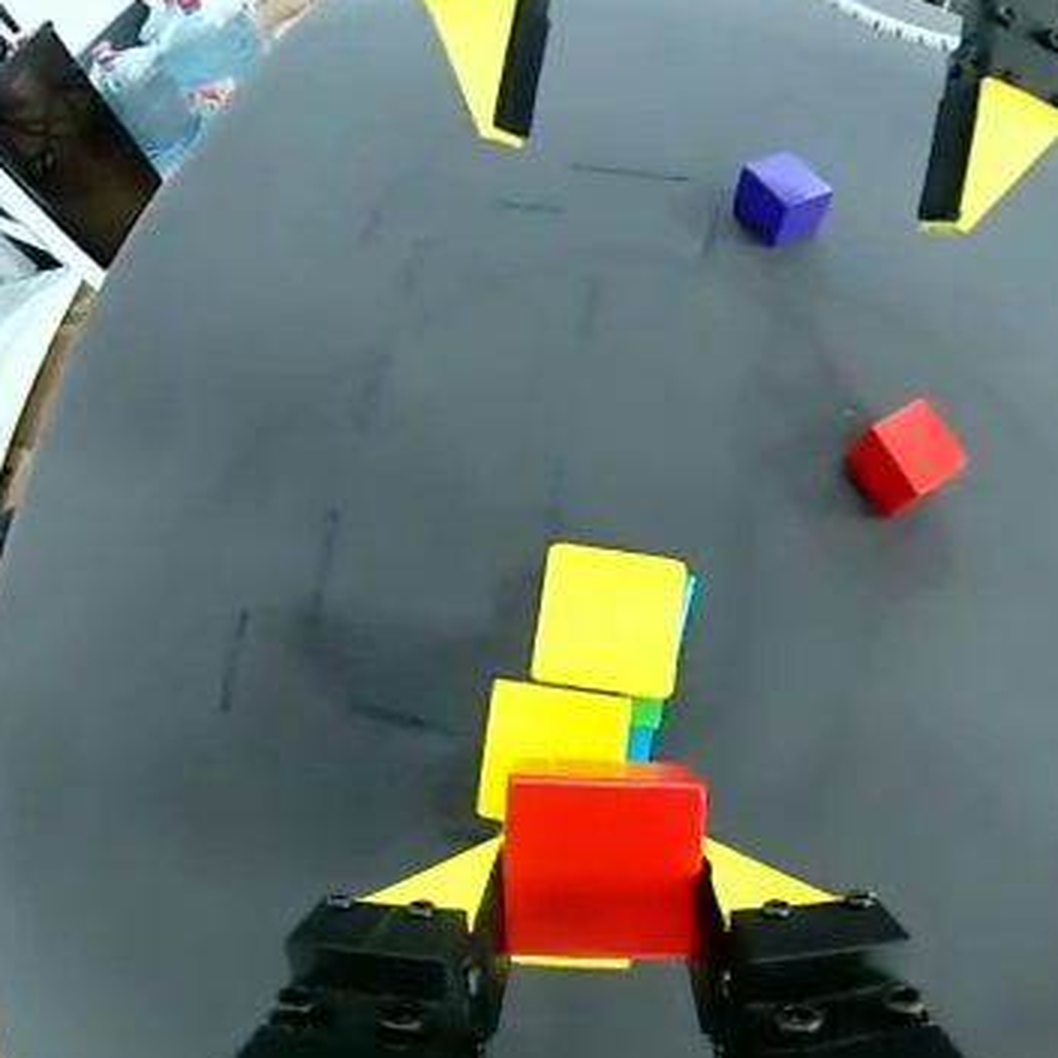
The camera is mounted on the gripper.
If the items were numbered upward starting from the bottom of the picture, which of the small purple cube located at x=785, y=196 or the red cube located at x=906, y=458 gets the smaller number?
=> the red cube
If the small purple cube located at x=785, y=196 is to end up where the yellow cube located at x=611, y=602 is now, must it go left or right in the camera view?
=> left
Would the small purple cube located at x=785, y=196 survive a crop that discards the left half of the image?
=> yes
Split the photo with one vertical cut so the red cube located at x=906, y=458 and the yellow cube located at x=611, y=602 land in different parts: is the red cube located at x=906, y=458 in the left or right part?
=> right
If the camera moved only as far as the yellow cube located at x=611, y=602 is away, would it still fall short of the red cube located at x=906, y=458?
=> yes
